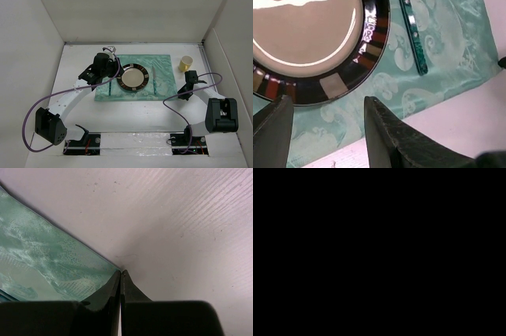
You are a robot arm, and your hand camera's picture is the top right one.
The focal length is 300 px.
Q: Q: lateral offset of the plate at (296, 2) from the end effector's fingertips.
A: 0.041m left
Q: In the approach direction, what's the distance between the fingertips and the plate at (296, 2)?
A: 0.199m
